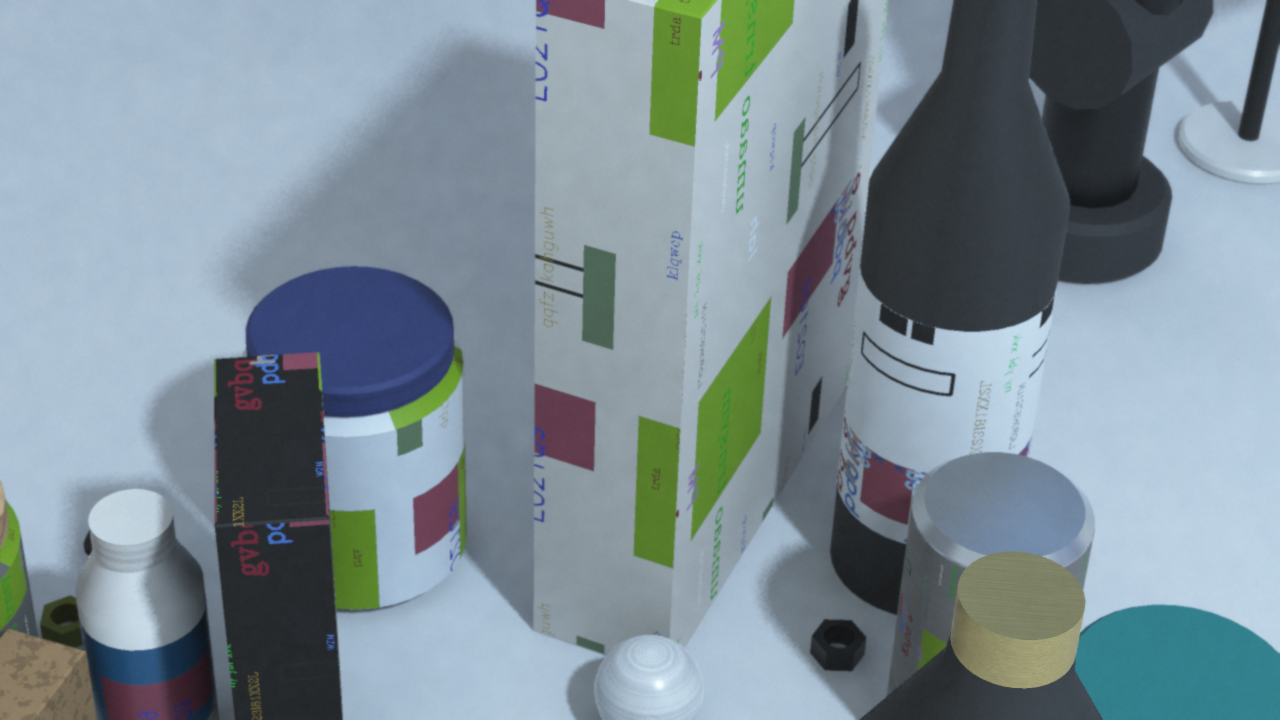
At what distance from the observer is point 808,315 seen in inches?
40.76

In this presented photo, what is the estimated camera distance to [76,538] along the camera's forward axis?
1042 millimetres

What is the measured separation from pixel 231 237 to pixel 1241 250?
499mm

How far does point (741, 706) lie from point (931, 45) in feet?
1.702

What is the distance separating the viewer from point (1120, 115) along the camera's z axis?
116.2 cm

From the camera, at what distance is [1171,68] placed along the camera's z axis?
1363 millimetres

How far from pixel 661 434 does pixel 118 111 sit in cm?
50.2

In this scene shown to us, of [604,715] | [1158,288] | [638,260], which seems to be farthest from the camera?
[1158,288]

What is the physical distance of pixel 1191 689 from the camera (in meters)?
0.793

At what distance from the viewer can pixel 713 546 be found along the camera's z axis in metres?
0.998

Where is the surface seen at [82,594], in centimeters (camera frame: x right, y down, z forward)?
(-20.3, 8.5, 90.2)

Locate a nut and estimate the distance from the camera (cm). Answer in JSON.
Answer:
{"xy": [840, 636], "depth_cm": 100.4}

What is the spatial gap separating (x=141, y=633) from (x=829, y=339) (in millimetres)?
339

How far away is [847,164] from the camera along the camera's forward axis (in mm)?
1025

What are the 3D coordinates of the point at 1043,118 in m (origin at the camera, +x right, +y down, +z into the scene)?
(0.194, -0.116, 1.193)

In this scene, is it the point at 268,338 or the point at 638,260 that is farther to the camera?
the point at 268,338

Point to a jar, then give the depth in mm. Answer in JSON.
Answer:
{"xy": [380, 423], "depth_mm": 951}

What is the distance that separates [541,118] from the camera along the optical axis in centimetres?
85.2

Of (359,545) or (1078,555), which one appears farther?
(359,545)
